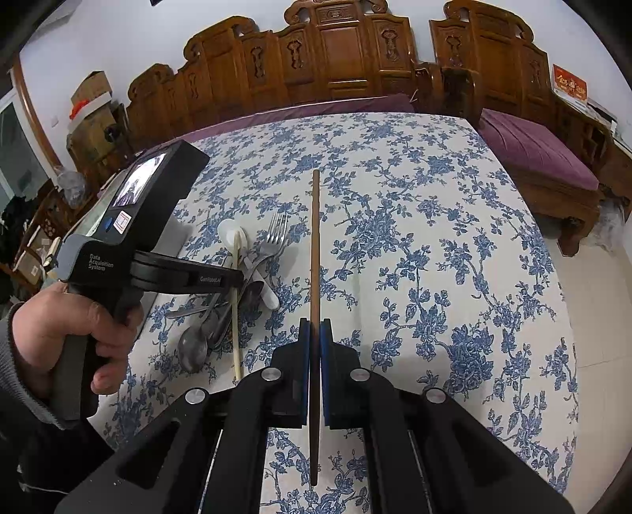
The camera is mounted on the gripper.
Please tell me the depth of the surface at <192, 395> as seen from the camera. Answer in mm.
Its depth is about 64 mm.
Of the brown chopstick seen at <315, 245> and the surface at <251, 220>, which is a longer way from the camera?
The surface at <251, 220>, by depth.
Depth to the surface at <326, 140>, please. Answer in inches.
Depth: 18 in.
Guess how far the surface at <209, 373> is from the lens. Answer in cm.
Looks like 21 cm.
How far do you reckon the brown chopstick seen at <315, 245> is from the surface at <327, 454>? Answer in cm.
They're about 16 cm apart.
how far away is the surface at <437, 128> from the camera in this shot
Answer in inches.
Estimated at 17 in.
